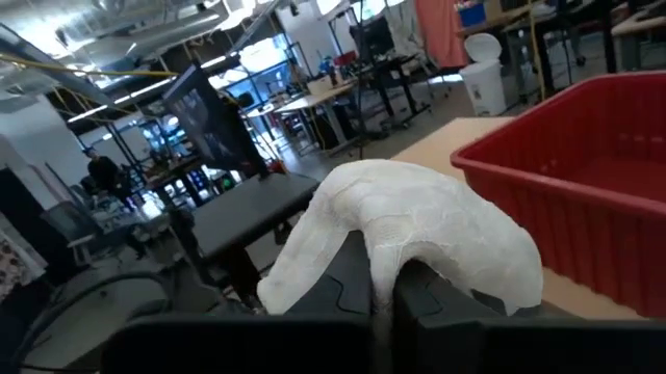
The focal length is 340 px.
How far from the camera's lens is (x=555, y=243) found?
0.578 m

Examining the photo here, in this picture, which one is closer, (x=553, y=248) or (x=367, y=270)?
(x=367, y=270)

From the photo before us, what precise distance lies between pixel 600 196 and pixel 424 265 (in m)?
0.464

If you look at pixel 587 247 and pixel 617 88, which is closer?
pixel 587 247

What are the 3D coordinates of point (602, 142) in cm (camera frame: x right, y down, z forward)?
(61.7, -10.7, 77.3)

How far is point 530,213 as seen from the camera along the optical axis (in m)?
0.588

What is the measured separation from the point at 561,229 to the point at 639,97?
15.30 inches

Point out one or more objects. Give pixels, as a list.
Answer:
- red bin [583, 177]

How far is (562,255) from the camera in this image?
0.578 meters

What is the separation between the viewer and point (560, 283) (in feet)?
1.968

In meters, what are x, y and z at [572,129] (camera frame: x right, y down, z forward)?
(0.537, -0.134, 0.756)

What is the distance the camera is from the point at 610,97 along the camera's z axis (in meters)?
0.729

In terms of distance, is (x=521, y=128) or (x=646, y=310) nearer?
(x=646, y=310)

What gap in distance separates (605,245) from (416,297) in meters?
0.563

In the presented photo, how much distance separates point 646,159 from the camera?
2.348 ft

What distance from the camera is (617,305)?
0.526m

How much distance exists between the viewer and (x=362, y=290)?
0.223 ft

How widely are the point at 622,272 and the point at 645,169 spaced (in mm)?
356
